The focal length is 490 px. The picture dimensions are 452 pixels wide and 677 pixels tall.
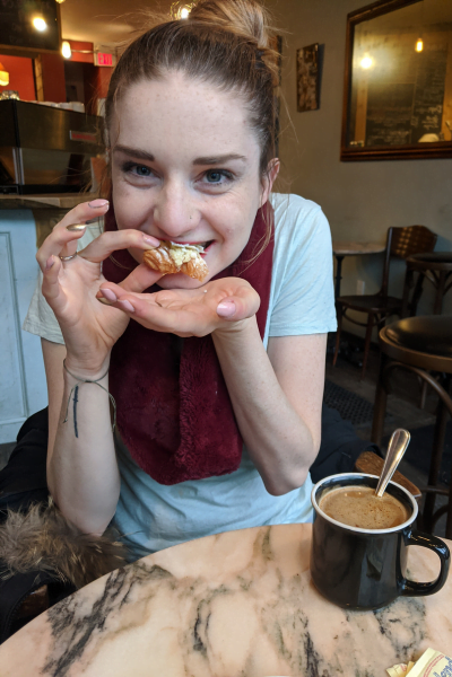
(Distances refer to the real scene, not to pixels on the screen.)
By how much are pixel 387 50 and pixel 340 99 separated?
26.0 inches

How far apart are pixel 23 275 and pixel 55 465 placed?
1.78m

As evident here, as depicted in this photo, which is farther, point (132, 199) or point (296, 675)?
point (132, 199)

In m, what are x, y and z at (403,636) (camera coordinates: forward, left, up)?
(0.51, -0.19, -0.31)

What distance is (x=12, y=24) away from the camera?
10.5ft

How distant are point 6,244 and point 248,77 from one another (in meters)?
1.91

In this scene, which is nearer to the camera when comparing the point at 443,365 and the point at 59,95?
the point at 443,365

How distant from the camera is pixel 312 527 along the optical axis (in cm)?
63

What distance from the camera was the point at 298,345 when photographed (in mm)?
998

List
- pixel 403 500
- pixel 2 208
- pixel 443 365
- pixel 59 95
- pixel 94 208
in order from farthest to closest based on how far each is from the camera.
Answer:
pixel 59 95 → pixel 2 208 → pixel 443 365 → pixel 94 208 → pixel 403 500

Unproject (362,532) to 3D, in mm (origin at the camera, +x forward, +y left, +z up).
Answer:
(511, -143, -203)

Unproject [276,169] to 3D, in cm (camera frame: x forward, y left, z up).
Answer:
(96, -10, 33)

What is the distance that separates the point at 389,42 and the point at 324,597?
14.1 ft

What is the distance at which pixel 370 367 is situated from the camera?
3.97m

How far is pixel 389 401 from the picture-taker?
10.7ft

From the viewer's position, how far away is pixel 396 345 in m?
1.42

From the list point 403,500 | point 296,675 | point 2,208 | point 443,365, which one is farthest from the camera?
point 2,208

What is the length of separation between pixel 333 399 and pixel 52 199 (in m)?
2.13

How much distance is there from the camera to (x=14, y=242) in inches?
93.4

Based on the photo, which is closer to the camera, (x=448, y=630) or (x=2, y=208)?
(x=448, y=630)

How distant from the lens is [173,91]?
2.34 feet

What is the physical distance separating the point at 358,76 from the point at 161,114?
163 inches

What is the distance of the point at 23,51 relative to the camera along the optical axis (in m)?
3.38
